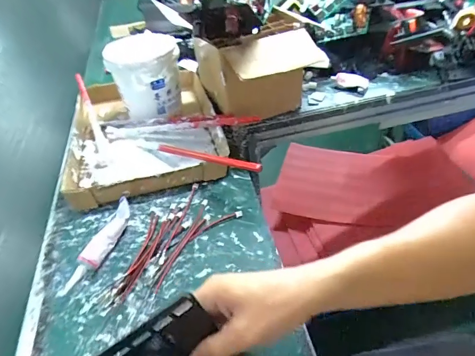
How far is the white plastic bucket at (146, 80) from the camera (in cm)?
63.0
